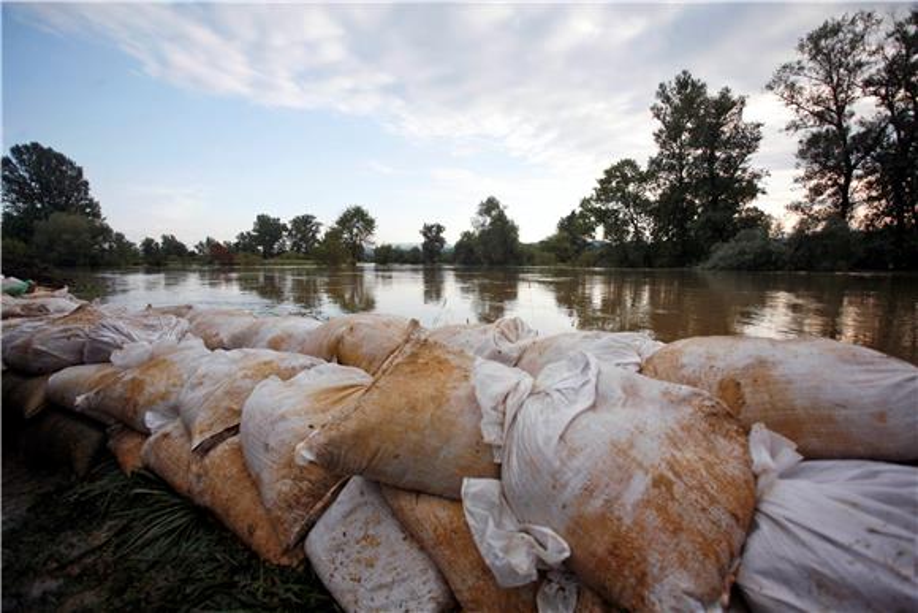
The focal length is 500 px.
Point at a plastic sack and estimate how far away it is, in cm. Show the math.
Position in the image: (410, 425)
Endpoints: (299, 460), (499, 365)
Apparent size = √((499 − 299)² + (460 − 365)²) = 221 px
True size ≈ 45.0 cm
Depth = focal length × true size ÷ apparent size = 500 × 45.0 ÷ 221 = 101.8 cm
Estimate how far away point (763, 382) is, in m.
0.994
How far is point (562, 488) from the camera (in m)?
0.907
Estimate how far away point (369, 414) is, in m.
1.021
